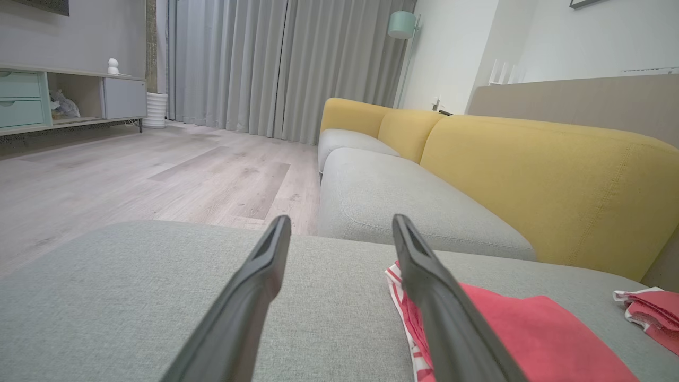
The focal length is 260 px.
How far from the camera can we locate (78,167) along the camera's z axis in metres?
1.389

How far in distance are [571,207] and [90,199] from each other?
5.836ft

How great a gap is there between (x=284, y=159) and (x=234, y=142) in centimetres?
68.1

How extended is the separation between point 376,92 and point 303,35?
114.6 centimetres

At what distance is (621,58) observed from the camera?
1049mm

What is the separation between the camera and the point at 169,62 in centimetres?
311.9

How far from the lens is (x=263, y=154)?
251.8cm

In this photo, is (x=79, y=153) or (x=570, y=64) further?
(x=79, y=153)

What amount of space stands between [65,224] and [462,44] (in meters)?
2.540

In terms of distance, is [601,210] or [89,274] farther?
[601,210]

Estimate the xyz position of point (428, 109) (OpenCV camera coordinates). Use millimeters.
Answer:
(827, -859, 2386)

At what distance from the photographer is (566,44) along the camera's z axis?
133.4 centimetres

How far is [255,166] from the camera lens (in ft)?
6.812

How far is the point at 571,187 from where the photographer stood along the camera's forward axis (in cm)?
67.8

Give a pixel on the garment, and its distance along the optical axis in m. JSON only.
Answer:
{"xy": [535, 334], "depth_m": 0.222}

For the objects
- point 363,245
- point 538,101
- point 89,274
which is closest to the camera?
point 89,274

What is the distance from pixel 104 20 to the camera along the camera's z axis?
209.1cm

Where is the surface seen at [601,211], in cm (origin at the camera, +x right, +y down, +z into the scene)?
(65.5, 2.3, 61.6)
